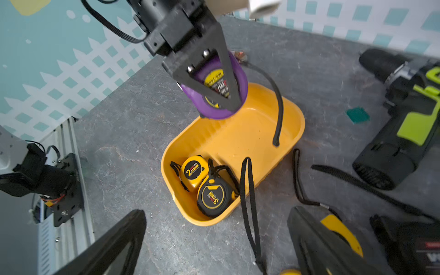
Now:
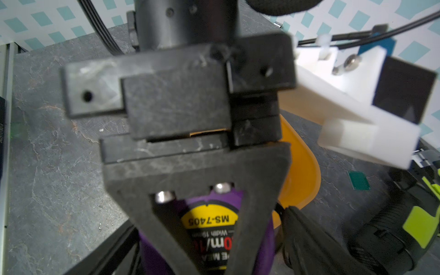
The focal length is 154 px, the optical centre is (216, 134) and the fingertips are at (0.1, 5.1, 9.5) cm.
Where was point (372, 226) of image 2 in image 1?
[370, 145]
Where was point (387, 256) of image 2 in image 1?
[385, 162]
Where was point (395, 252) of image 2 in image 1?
[391, 156]
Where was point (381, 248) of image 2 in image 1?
[379, 158]
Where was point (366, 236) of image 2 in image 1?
[365, 154]
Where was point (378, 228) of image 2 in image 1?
[374, 143]
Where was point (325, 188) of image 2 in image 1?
[325, 132]
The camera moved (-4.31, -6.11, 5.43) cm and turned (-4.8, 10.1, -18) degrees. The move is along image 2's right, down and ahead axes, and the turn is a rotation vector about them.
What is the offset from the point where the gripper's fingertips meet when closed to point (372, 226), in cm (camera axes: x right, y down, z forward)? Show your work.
Match in image 1: (370, 145)
Lens distortion: small, but non-square pixels can throw off triangulation
Depth by eye: about 21.2 cm
Right of the camera: about 21.4 cm
Down from the camera: about 11.9 cm
From the fingertips = (right, down, depth) - fingertips = (21.4, 11.9, 21.2) - (0.1, 5.1, 9.5) = (21.3, 6.8, 11.7) cm
If I closed now, would that point be between the fingertips? no
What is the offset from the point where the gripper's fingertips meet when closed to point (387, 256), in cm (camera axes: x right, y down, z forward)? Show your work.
Match in image 1: (385, 162)
Lens distortion: small, but non-square pixels can throw off triangulation
Depth by eye: about 18.4 cm
Right of the camera: about 20.5 cm
Down from the camera: about 13.7 cm
From the fingertips = (right, down, depth) - fingertips = (20.5, 13.7, 18.4) - (0.1, 5.1, 9.5) = (20.4, 8.6, 8.9) cm
If I closed now, would that point be between the fingertips? no
